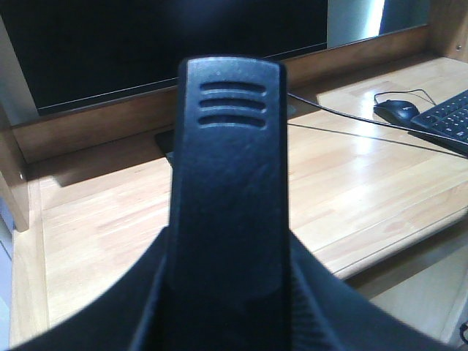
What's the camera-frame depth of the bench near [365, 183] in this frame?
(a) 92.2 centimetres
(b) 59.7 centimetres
(b) 59.7 centimetres
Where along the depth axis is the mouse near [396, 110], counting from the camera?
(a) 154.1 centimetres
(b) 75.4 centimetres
(b) 75.4 centimetres
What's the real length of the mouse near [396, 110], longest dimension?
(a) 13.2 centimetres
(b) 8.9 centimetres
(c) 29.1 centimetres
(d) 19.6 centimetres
(b) 8.9 centimetres
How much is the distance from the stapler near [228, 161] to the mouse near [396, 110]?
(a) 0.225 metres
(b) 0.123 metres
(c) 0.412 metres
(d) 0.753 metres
(d) 0.753 metres
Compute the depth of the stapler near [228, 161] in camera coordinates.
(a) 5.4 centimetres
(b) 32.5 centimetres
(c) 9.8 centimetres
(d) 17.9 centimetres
(c) 9.8 centimetres
